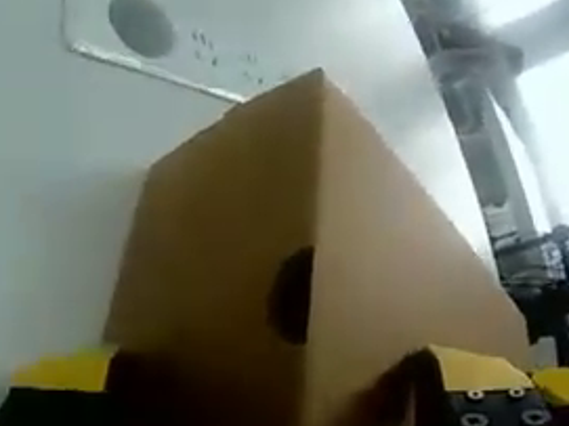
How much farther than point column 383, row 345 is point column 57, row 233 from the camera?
34 millimeters.
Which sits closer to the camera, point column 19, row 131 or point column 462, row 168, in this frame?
Point column 19, row 131.
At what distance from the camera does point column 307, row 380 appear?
87 millimeters.
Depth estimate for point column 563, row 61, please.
3771 millimeters.
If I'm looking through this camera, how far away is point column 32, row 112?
148 millimeters.
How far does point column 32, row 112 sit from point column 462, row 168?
711 millimeters.
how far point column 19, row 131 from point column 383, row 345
144 millimeters.
